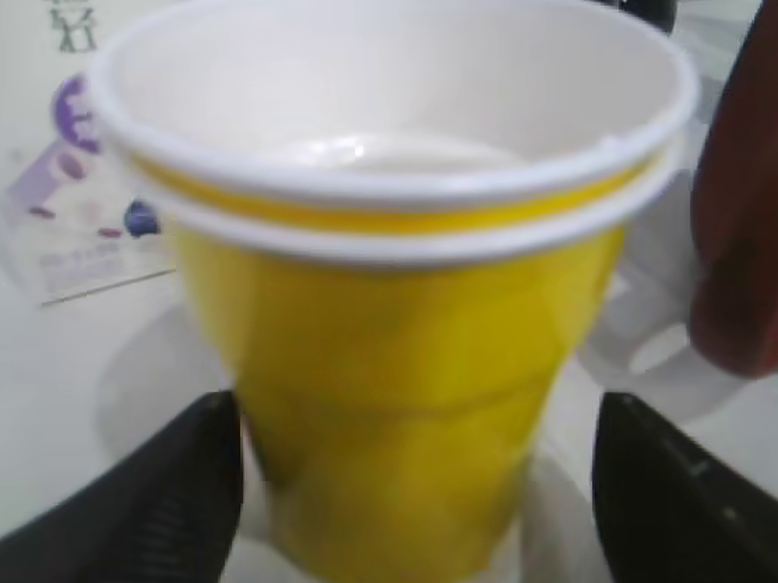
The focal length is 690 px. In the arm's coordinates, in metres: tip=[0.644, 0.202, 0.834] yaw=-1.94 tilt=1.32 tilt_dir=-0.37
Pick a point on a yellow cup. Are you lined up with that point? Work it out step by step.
Yellow cup: at (394, 315)
Going straight down, the gripper lands at: (412, 489)
Error right in the picture ≈ -0.002 m
Error up in the picture ≈ -0.029 m (measured parallel to the ground, though from here the point appears above the landing spot)
Picture right, in the arm's axes = (cos(yaw), sin(yaw)) = (cos(-1.94), sin(-1.94)) = (-0.361, -0.933)
Picture up, in the arm's axes = (-sin(yaw), cos(yaw)) = (0.933, -0.361)
Move = error right × picture right + error up × picture up = -0.002 × (-0.361, -0.933) + (-0.029) × (0.933, -0.361) = (-0.026, 0.012) m
New position = tip + move = (0.644, 0.202) + (-0.026, 0.012) = (0.618, 0.214) m
Distance to move = √((-0.026)² + 0.012²) = 0.029 m
Lined up (within 0.02 m)? 0.029 ≥ 0.02, so no
